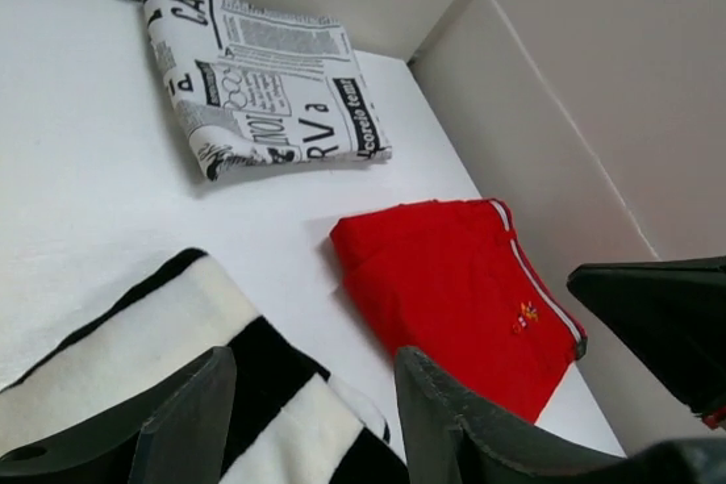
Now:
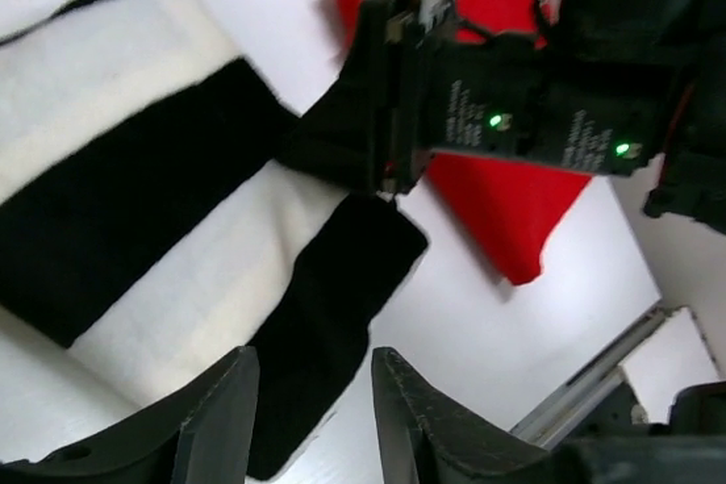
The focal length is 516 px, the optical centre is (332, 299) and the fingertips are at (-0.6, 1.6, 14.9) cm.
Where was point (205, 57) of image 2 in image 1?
[232, 323]
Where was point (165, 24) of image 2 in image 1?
[201, 302]
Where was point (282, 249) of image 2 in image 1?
out of view
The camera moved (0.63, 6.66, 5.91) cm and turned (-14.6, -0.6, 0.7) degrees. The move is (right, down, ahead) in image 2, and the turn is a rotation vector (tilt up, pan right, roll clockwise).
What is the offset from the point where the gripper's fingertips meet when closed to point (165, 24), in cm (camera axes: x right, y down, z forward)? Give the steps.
In image 1: (201, 302)
Lens distortion: small
With the camera's turn undone = (201, 302) rotated by (14.6, 0.6, -0.7) degrees = (202, 170)
Disparity in y = 170 − 24 = 146 px
Pixels from centre = 170 − 299 = -129 px
Depth = (focal length × move down − pixels from centre × move ahead) ÷ disparity = (516 × 6.66 − (-129) × 5.91) ÷ 146 = (3436.56 − (-762.39)) ÷ 146 = 4198.95 ÷ 146 = 28.8 cm
Right of the camera ≈ -9.5 cm
Down from the camera ≈ -15.5 cm
From the fingertips = (right, down, depth) − fingertips = (-9.5, -15.5, 28.8) − (-0.6, 1.6, 14.9) = (-8.9, -17.1, 13.9) cm
Between the fingers? no
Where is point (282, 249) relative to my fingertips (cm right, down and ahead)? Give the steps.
In image 1: out of view, so can't triangulate
Depth by eye ≈ 28.2 cm
Right of the camera = (x − centre x) × depth ÷ focal length = (282 − 332) × 28.2 ÷ 516 = -2.7 cm
Down from the camera = (y − centre y) × depth ÷ focal length = (249 − 299) × 28.2 ÷ 516 = -2.7 cm
From the fingertips = (right, down, depth) − fingertips = (-2.7, -2.7, 28.2) − (-0.6, 1.6, 14.9) = (-2.1, -4.3, 13.3) cm
Between the fingers? no
